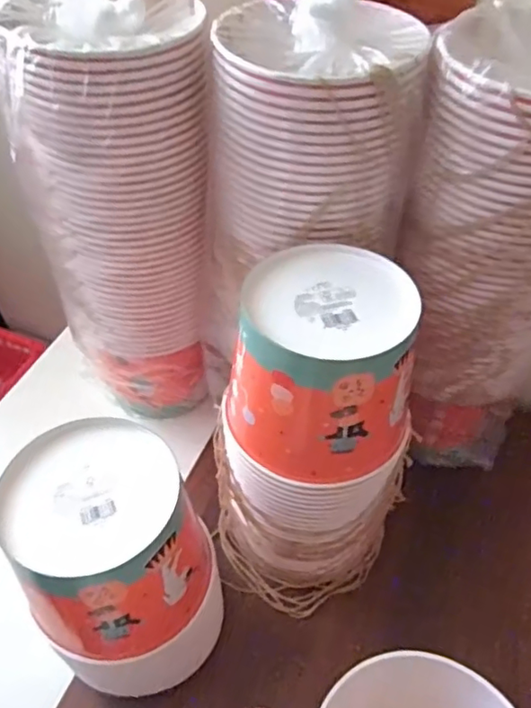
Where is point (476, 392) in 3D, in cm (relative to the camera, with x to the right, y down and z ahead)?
(21.0, 3.9, 57.2)

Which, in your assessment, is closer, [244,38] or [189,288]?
[244,38]

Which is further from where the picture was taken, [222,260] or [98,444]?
[222,260]

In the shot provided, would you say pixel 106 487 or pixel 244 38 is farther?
pixel 244 38

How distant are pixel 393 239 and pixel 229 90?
177mm

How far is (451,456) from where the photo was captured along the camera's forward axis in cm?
67.8

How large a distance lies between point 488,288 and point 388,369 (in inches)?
5.58

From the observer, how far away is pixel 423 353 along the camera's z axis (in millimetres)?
540

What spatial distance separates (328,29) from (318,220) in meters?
0.13

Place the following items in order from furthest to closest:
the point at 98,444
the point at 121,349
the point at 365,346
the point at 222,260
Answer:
the point at 121,349 > the point at 222,260 > the point at 98,444 > the point at 365,346

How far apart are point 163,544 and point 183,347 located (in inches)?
12.16

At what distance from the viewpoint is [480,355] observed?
1.761ft

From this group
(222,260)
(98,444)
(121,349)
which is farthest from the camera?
(121,349)

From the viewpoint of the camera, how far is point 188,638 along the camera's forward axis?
1.780 feet

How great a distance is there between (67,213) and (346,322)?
28.6 centimetres

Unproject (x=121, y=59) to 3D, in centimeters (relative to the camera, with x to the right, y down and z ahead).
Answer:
(-10.4, -21.2, 44.2)

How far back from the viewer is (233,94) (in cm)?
44.7

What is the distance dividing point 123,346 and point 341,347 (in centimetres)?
31.9

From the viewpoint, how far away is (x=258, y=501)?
52.2 centimetres

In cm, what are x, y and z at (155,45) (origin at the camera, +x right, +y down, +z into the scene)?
(-8.1, -22.7, 45.2)

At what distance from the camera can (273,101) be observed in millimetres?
424

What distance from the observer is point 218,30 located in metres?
0.47

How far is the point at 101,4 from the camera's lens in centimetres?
47.4
